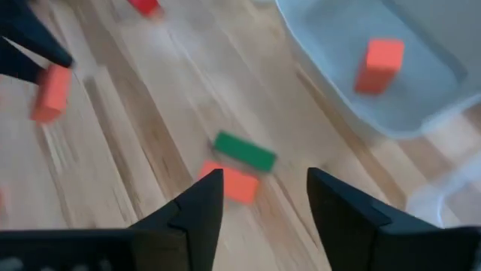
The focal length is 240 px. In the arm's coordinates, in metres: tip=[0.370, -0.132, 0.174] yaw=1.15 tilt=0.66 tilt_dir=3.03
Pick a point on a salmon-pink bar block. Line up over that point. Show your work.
Salmon-pink bar block: at (54, 83)
Going straight down, the gripper lands at: (289, 193)
Gap right in the image ≈ -0.213 m
Gap up in the image ≈ 0.101 m
Image right, in the arm's axes = (cos(yaw), sin(yaw)) = (cos(1.15), sin(1.15)) = (0.408, 0.913)
Image up, in the arm's axes = (-sin(yaw), cos(yaw)) = (-0.913, 0.408)
Move = gap right × image right + gap up × image up = -0.213 × (0.408, 0.913) + 0.101 × (-0.913, 0.408) = (-0.179, -0.153) m
New position = tip + move = (0.370, -0.132) + (-0.179, -0.153) = (0.191, -0.285) m
Distance to move = √((-0.179)² + (-0.153)²) = 0.235 m
Lined up before the move (within 0.02 m)? 0.235 ≥ 0.02, so no
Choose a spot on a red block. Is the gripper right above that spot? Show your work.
Red block: at (381, 64)
Going straight down, the gripper lands at: (289, 193)
Gap right in the image ≈ 0.094 m
Gap up in the image ≈ 0.114 m
Image right, in the arm's axes = (cos(yaw), sin(yaw)) = (cos(1.15), sin(1.15)) = (0.408, 0.913)
Image up, in the arm's axes = (-sin(yaw), cos(yaw)) = (-0.913, 0.408)
Move = gap right × image right + gap up × image up = 0.094 × (0.408, 0.913) + 0.114 × (-0.913, 0.408) = (-0.066, 0.132) m
New position = tip + move = (0.370, -0.132) + (-0.066, 0.132) = (0.304, 0.000) m
Distance to move = √((-0.066)² + 0.132²) = 0.148 m
Lined up (within 0.02 m)? 0.148 ≥ 0.02, so no
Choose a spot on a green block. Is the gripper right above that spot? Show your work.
Green block: at (233, 146)
Going straight down, the gripper lands at: (289, 193)
Gap right in the image ≈ -0.062 m
Gap up in the image ≈ 0.055 m
Image right, in the arm's axes = (cos(yaw), sin(yaw)) = (cos(1.15), sin(1.15)) = (0.408, 0.913)
Image up, in the arm's axes = (-sin(yaw), cos(yaw)) = (-0.913, 0.408)
Move = gap right × image right + gap up × image up = -0.062 × (0.408, 0.913) + 0.055 × (-0.913, 0.408) = (-0.076, -0.034) m
New position = tip + move = (0.370, -0.132) + (-0.076, -0.034) = (0.294, -0.166) m
Distance to move = √((-0.076)² + (-0.034)²) = 0.083 m
Lined up (within 0.02 m)? 0.083 ≥ 0.02, so no
